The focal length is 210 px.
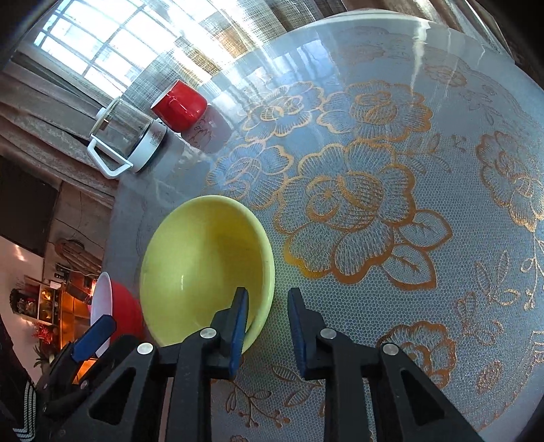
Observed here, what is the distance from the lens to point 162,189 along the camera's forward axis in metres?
0.299

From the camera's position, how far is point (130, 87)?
0.554 m

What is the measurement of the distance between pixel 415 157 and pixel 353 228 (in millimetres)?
75

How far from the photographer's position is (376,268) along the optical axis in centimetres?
11.1

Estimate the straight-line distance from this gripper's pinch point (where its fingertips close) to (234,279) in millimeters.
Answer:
36

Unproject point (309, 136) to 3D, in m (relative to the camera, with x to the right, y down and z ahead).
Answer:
(0.039, -0.093, 0.175)

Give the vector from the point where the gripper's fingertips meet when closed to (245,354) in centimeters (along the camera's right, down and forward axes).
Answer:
(-1.7, 4.9, 0.5)

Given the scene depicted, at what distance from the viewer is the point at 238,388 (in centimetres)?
12.5

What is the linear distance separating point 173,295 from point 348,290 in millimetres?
137

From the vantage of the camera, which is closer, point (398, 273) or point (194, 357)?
point (194, 357)

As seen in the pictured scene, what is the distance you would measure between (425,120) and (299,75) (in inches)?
7.62

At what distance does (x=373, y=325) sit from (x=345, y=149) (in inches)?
5.16

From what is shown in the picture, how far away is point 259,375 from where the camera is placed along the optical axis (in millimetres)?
123

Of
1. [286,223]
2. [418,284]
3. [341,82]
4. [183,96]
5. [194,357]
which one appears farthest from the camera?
[183,96]

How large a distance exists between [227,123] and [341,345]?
0.299 metres

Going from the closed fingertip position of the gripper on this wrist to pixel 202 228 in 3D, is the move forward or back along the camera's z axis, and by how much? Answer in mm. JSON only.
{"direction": "forward", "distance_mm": 34}

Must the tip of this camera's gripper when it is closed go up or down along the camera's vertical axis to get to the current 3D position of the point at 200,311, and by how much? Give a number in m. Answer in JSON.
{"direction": "down", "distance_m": 0.025}

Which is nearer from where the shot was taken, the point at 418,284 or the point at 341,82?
the point at 418,284

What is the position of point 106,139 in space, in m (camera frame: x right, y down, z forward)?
(-0.342, -0.206, 0.310)

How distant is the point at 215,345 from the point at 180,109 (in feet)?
1.213

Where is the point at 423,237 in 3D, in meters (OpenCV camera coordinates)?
(0.094, 0.000, 0.101)

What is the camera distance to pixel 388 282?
0.105 meters

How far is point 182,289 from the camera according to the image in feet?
0.545

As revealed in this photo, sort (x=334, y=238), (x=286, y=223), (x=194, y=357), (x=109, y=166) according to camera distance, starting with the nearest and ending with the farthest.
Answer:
(x=194, y=357)
(x=334, y=238)
(x=286, y=223)
(x=109, y=166)

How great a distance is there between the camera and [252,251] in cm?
14.7

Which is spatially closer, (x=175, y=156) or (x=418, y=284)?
(x=418, y=284)

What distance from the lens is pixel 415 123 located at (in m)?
0.122
